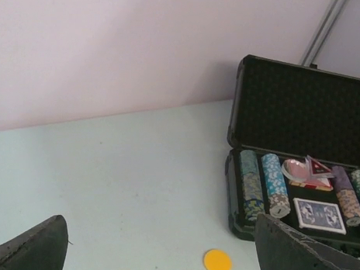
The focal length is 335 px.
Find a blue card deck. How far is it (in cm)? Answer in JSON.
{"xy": [320, 213], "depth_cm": 63.5}
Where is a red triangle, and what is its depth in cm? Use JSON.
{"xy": [318, 171], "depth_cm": 70.8}
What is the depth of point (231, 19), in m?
0.75
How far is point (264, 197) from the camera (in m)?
0.65
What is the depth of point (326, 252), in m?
0.10
